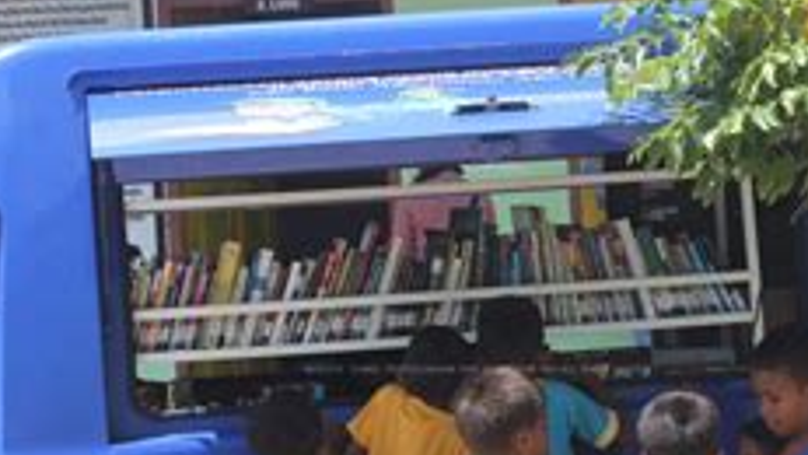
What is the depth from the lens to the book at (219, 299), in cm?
505.1
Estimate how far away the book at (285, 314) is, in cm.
505.9
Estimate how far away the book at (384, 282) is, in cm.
512.5
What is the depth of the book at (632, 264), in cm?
517.0
